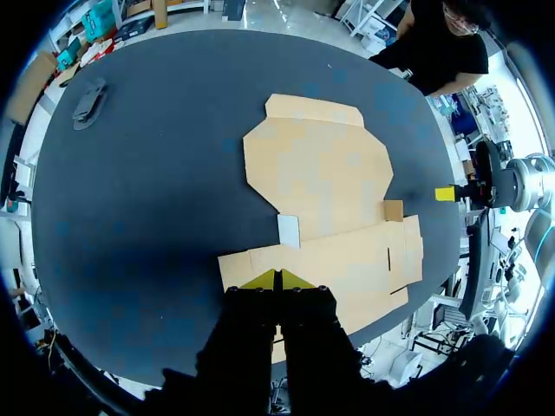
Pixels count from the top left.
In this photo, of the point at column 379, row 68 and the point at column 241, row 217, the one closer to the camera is the point at column 241, row 217.
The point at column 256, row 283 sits 90 mm from the camera.
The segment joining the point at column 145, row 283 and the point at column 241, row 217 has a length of 158 mm.
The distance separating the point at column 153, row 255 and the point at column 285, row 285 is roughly 182 mm.
